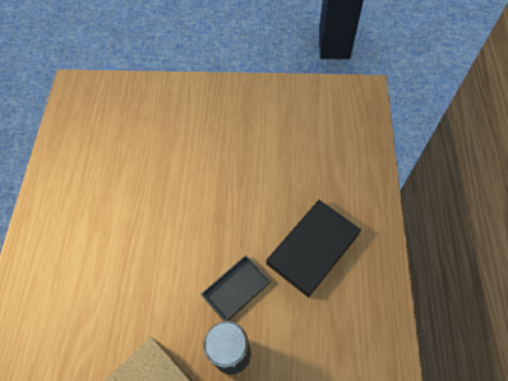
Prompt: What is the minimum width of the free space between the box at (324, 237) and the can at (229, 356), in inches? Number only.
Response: 5

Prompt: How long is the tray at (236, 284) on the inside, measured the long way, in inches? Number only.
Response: 4

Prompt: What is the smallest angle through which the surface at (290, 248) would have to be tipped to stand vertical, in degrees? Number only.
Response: 90

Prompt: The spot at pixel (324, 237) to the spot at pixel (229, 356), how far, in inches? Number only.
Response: 11

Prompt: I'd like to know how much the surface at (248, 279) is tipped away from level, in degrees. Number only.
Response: 0

